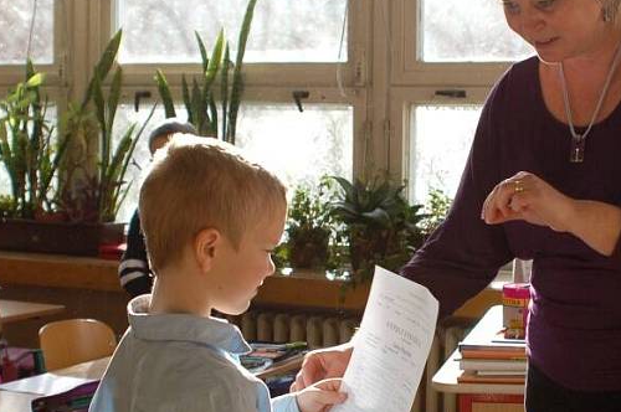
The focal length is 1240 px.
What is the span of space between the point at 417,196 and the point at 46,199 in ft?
5.50

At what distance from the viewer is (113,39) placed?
5.37 m

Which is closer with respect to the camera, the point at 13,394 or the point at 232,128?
the point at 13,394

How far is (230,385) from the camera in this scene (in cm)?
145

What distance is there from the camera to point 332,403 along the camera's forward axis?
1651 millimetres

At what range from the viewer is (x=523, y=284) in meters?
3.06

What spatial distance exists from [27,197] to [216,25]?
45.6 inches

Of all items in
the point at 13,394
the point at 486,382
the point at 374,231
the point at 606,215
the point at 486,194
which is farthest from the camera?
the point at 374,231

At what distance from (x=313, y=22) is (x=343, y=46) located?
18cm

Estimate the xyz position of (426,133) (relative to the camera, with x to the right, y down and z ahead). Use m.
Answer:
(0.47, -0.29, 4.96)

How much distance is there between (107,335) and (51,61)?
1.93 metres

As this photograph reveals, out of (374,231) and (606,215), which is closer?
(606,215)

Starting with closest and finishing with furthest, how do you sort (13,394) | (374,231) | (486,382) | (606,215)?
(606,215)
(486,382)
(13,394)
(374,231)

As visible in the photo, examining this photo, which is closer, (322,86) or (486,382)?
(486,382)

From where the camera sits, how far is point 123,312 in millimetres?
5423

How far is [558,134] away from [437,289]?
0.34m

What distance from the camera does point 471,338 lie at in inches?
119

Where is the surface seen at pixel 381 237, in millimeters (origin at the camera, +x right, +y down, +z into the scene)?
(267, 118, 4618)

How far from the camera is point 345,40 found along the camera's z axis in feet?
16.6

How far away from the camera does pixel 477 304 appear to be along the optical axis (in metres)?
4.46

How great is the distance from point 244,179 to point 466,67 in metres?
3.38

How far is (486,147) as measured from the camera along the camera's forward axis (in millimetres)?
1972

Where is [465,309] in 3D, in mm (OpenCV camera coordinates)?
(564, 379, 4495)
